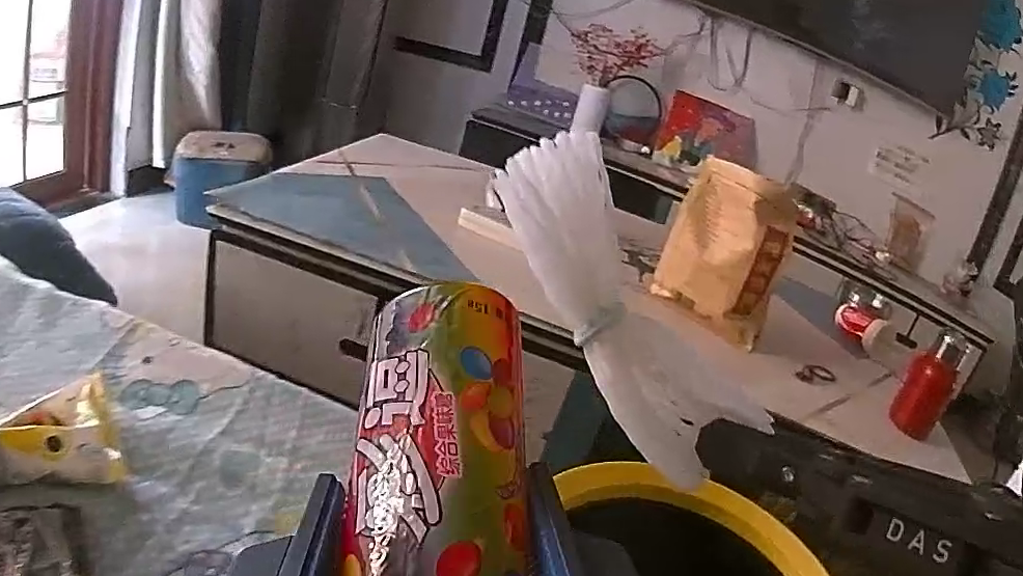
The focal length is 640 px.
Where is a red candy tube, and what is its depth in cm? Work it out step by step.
Position in the image: (438, 502)
Edges: (343, 527), (530, 537)
Apparent size = √((530 - 343)² + (537 - 527)²) = 187 px
True size ≈ 3.1 cm
Distance = focal length × true size / apparent size = 640 × 3.1 / 187 = 10.6 cm
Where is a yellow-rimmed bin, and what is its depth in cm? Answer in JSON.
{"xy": [789, 544], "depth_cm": 42.0}
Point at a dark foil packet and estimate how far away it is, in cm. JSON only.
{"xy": [31, 575], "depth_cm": 20.1}
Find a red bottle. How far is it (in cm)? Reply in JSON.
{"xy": [929, 383], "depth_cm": 77.4}
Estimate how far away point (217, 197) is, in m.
0.97
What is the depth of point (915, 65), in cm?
159.6
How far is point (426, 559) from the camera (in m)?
0.09
